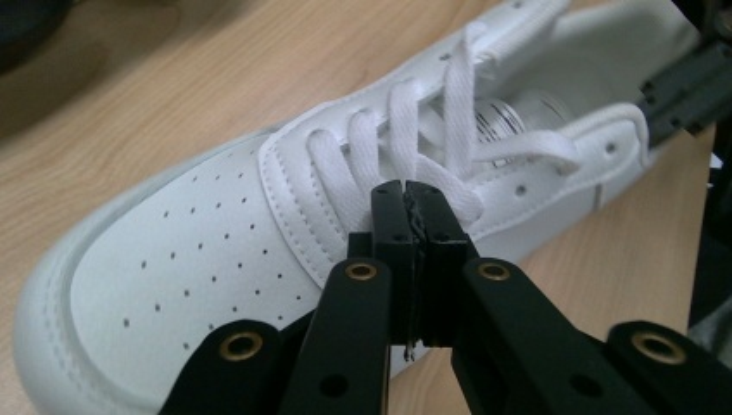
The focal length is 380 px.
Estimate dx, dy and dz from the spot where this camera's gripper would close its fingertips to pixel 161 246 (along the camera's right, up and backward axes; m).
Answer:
(-0.072, -0.010, -0.002)

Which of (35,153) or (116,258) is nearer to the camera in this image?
(116,258)

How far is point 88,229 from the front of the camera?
123 mm

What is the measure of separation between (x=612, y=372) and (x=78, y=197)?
0.178 metres

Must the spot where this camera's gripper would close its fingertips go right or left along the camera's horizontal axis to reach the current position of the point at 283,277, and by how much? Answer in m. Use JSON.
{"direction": "left", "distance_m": 0.034}

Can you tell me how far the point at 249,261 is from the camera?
10.9cm

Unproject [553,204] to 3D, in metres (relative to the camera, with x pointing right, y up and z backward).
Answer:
(0.065, 0.001, -0.130)

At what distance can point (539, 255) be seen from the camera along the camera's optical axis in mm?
215

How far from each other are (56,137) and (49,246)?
46mm

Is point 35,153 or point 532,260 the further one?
point 532,260

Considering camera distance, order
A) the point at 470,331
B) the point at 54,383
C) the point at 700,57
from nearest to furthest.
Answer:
1. the point at 470,331
2. the point at 54,383
3. the point at 700,57

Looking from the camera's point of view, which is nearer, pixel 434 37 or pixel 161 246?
pixel 161 246

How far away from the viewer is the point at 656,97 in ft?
0.448

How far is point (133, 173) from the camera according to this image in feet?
0.514

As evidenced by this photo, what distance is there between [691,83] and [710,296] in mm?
207

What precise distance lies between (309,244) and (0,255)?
11.6 cm

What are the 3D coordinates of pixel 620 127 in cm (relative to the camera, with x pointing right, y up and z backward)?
(8.3, 2.6, -12.1)

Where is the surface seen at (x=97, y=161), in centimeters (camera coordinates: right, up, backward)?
(-11.1, 1.9, -15.4)

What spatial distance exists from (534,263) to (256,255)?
0.164 metres

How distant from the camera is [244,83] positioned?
189mm

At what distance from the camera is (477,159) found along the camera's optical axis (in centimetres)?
11.0

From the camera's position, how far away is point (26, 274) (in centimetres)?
13.3

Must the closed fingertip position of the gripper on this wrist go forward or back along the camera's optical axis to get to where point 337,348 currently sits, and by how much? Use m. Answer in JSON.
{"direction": "back", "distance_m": 0.057}

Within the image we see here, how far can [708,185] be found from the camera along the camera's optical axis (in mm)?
310

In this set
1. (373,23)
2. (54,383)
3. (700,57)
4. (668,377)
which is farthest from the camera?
(373,23)

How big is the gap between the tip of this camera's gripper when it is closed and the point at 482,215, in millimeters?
26

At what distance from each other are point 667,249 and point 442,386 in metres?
0.199
